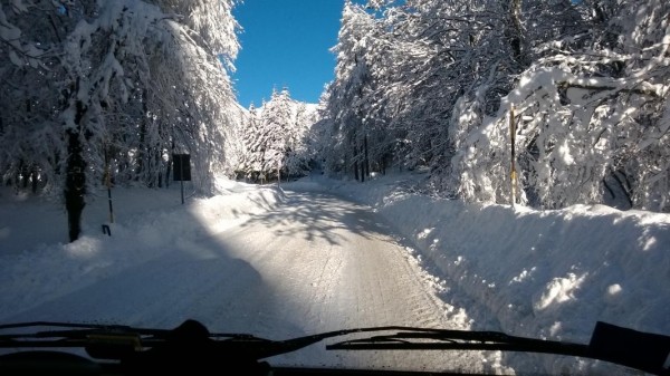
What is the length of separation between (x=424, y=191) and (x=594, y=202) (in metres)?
10.0

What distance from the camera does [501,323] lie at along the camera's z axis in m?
5.04

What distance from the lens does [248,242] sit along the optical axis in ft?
37.8

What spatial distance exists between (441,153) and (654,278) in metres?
12.5

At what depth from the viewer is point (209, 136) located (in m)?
17.8

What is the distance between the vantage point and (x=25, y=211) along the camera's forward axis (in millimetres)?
13336

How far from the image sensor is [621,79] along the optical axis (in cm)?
677

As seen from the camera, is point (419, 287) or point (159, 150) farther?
point (159, 150)

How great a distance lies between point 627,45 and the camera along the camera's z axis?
7242mm

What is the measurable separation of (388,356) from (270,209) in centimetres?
1922

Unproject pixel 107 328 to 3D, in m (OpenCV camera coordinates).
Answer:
(-1.65, 1.02, 3.00)

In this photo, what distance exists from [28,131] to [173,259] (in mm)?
6702

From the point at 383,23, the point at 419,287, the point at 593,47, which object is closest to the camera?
the point at 419,287

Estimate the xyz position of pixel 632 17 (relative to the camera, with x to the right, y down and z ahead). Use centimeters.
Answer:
(515, -296, 716)

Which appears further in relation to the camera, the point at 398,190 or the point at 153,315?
the point at 398,190

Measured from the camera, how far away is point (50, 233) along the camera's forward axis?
11.1m

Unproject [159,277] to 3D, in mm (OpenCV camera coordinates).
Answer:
(-3240, 1646, 7621)

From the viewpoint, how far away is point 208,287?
22.5 feet

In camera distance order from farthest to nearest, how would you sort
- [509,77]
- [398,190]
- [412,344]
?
[398,190] > [509,77] > [412,344]

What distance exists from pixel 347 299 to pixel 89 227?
311 inches

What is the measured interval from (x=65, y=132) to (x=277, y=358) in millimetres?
8603

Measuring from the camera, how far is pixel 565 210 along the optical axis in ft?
20.1

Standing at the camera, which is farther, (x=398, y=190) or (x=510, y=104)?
(x=398, y=190)
